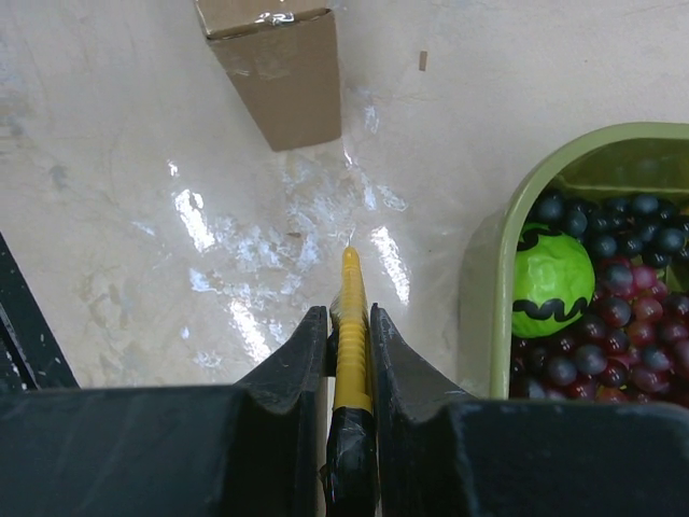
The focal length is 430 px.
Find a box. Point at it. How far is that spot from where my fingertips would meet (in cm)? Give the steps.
Where the fingertips would meet: pixel (349, 316), depth: about 14.9 cm
Box: pixel (273, 47), depth: about 21.5 cm
Ahead = object depth - fingertip depth = 21.5 - 14.9 = 6.6 cm
Right of the fingertips: about -3.9 cm
Down from the fingertips: about -12.9 cm
Straight-line distance = sqrt(ahead^2 + right^2 + down^2) = sqrt(6.6^2 + (-3.9)^2 + (-12.9)^2) = 15.0 cm
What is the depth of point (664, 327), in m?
0.29
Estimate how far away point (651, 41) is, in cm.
38.0
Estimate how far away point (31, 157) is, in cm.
38.1
